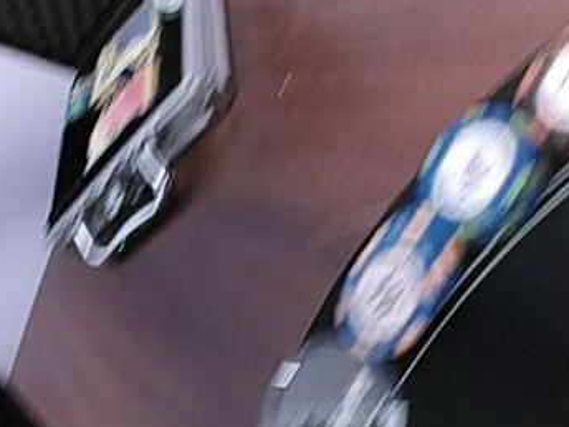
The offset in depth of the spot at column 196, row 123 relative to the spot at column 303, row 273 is 10.1 centimeters.
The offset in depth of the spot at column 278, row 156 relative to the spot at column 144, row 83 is -11.0 centimeters.
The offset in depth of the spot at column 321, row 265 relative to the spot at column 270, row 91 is -7.5 centimeters.
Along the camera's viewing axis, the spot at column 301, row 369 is 20.6 centimeters out.
